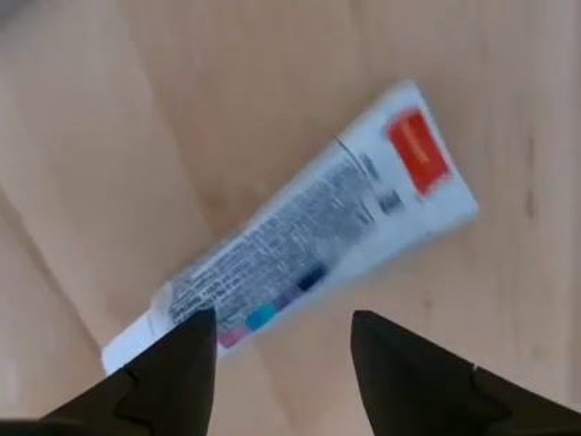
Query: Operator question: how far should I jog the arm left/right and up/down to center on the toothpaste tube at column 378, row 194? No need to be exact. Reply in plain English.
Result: 21 mm right and 32 mm up to line up with the toothpaste tube at column 378, row 194.
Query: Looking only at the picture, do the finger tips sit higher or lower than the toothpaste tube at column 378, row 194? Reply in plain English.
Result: In the picture, the finger tips appear lower than the toothpaste tube at column 378, row 194.
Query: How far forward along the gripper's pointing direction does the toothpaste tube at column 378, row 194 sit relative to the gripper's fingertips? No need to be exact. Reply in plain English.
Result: About 11 mm, forward only.
